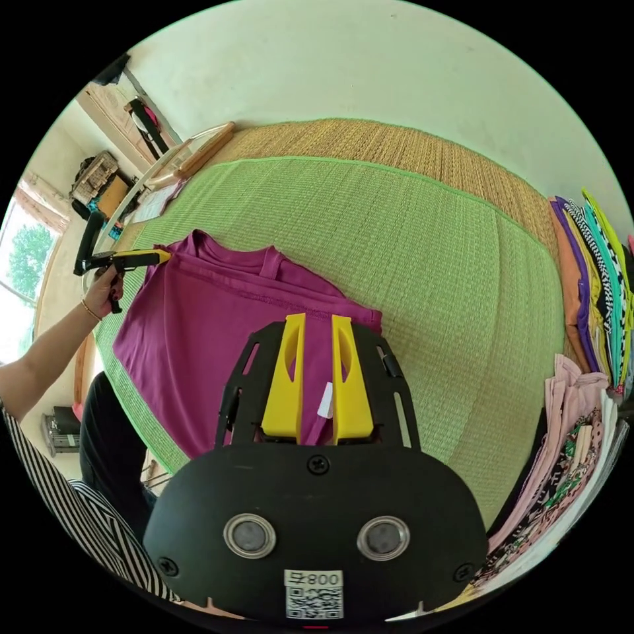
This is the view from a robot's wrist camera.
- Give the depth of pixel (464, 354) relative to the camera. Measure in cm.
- about 17.2 cm
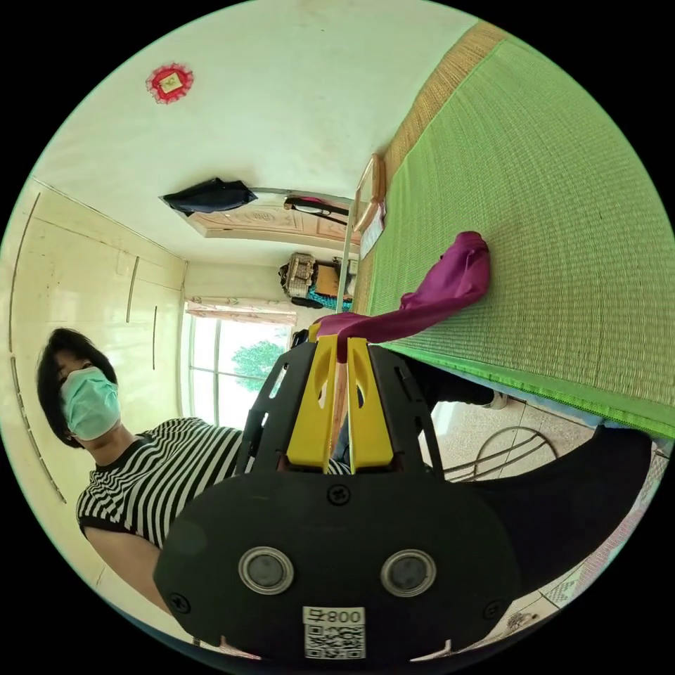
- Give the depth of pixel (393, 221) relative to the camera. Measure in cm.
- about 59.3 cm
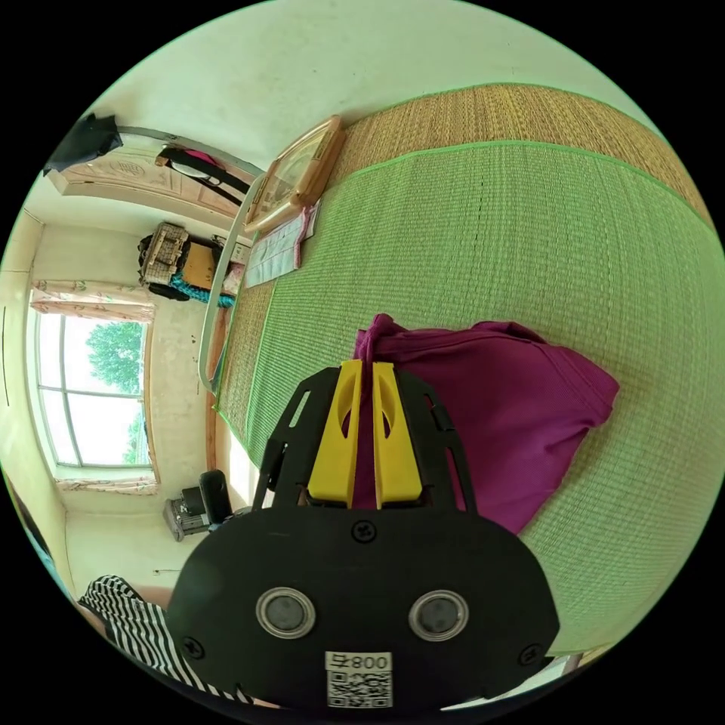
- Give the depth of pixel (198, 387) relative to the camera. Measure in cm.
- about 210.8 cm
